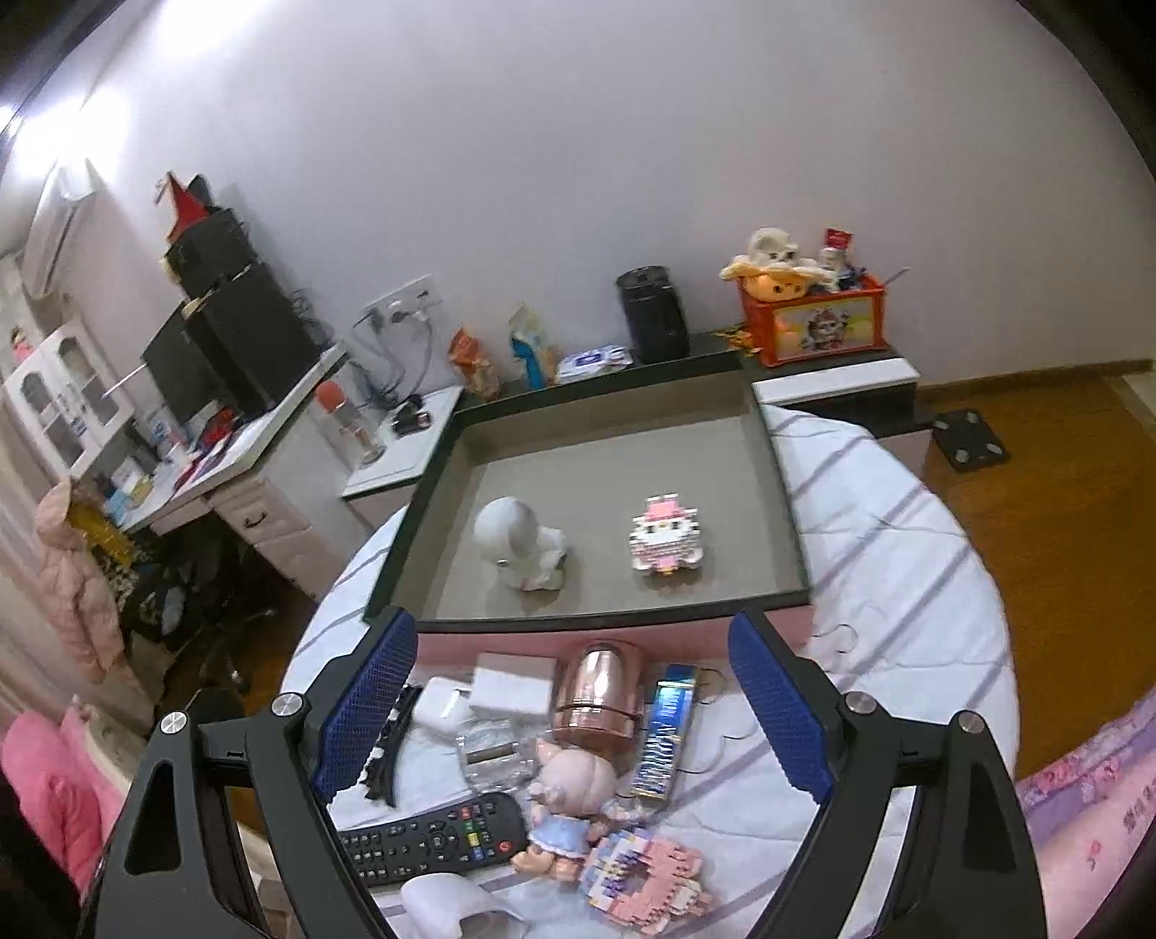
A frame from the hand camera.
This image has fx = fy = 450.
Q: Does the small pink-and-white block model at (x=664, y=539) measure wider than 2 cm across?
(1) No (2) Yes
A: (2)
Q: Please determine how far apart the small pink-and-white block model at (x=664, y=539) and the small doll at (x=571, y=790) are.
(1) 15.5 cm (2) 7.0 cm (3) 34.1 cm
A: (1)
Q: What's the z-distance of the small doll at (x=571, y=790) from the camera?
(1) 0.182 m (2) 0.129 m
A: (1)
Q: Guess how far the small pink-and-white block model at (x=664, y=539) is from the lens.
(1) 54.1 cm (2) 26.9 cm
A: (2)
